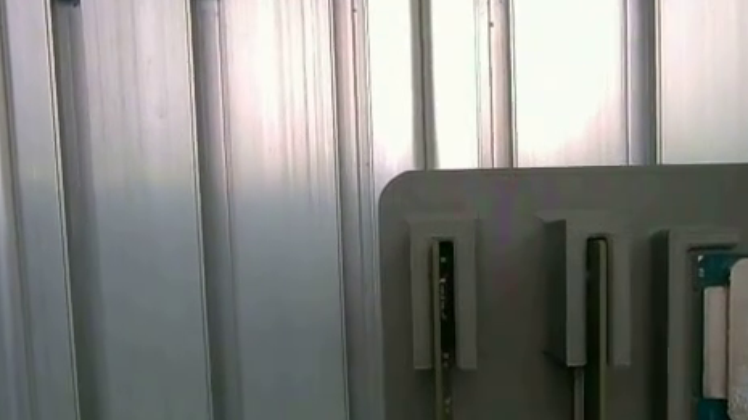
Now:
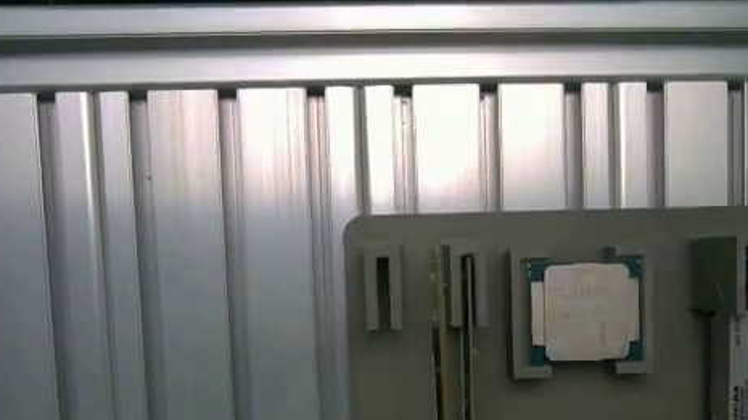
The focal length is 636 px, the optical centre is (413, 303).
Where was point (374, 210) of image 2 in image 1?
[440, 163]
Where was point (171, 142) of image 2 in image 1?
[117, 58]
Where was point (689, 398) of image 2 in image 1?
out of view
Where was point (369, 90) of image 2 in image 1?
out of view
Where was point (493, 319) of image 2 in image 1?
[640, 349]
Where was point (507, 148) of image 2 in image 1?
[669, 59]
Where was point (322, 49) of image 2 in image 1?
out of view
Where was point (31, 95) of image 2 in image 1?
out of view
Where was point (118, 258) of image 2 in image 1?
[40, 243]
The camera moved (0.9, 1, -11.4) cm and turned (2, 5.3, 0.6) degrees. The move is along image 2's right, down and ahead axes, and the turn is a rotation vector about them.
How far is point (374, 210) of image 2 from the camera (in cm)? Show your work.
In image 1: (440, 163)
Lens distortion: small
With the camera's turn undone = (440, 163) rotated by (-2, -5.3, -0.6) degrees = (380, 186)
Disparity in y = 186 − 210 = -24 px
Pixels from centre = 186 − 303 = -117 px
Depth = (focal length × move down − pixels from centre × move ahead) / disparity = (636 × 1 − (-117) × (-11.4)) / (-24) = (636 − 1333.8) / (-24) = -697.8 / (-24) = 29.1 cm
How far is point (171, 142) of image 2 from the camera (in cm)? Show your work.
In image 1: (117, 58)
Lens distortion: small
With the camera's turn undone = (117, 58) rotated by (-2, -5.3, -0.6) degrees = (44, 75)
Disparity in x = 44 − 171 = -127 px
Pixels from centre = 44 − 413 = -369 px
Depth = (focal length × move right − pixels from centre × move ahead) / disparity = (636 × 0.9 − (-369) × (-11.4)) / (-127) = (572.4 − 4206.6) / (-127) = -3634.2 / (-127) = 28.6 cm
